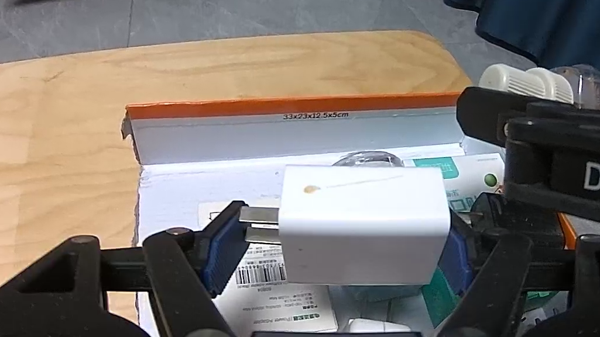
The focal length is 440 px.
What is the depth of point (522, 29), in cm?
100.2
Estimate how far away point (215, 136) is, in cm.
22.2
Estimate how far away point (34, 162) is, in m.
0.204
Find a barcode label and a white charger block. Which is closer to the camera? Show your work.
Barcode label: pixel (267, 272), depth ≈ 17.5 cm
White charger block: pixel (355, 224), depth ≈ 11.0 cm
Compare the depths: 11.0 < 17.5
Answer: white charger block
